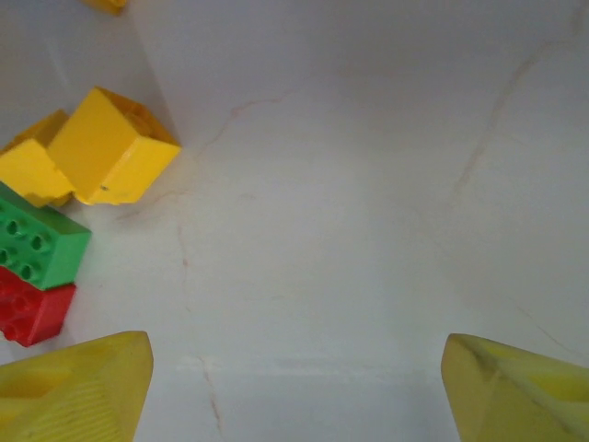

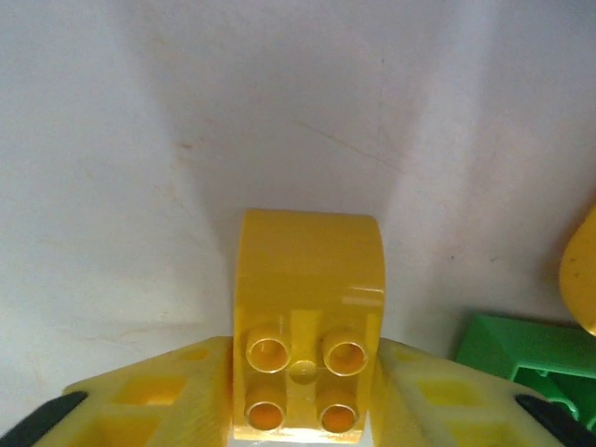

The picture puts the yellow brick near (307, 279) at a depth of 0.077m.
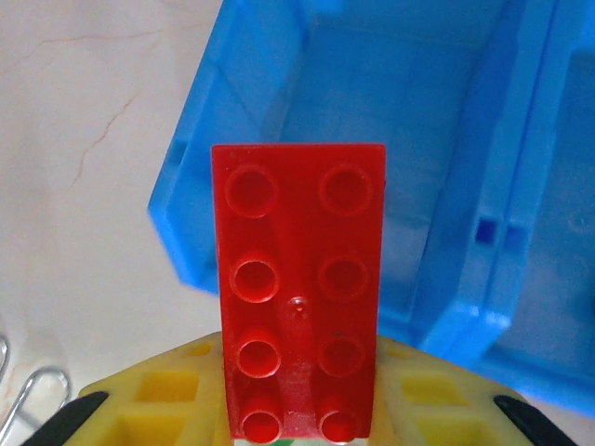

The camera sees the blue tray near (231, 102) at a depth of 0.205m.
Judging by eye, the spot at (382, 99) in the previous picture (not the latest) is 0.082m from the camera.
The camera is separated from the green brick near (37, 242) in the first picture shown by 0.174m.
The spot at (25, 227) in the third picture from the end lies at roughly 0.174m from the camera.
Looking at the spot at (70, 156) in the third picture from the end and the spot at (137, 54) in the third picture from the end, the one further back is the spot at (137, 54) in the third picture from the end.
